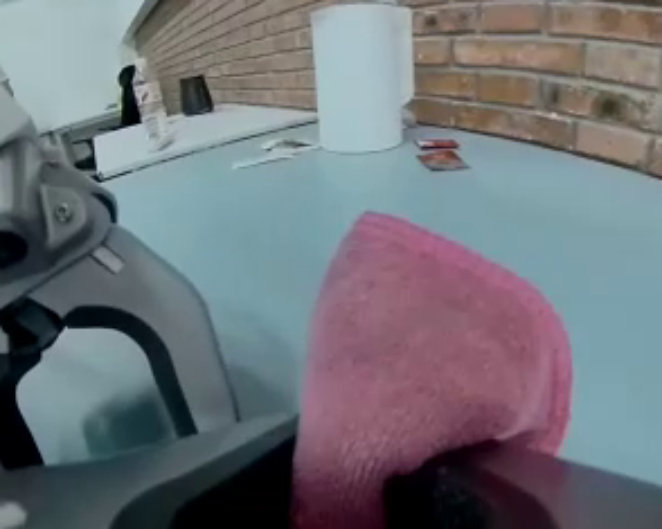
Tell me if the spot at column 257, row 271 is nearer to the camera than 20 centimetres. no
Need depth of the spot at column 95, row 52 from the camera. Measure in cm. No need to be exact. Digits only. 255
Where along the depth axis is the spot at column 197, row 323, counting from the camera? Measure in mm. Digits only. 117
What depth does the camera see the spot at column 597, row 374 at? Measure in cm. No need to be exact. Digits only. 15
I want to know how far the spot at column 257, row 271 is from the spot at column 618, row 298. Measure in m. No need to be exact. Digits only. 0.27
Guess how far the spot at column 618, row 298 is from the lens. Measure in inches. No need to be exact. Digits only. 8
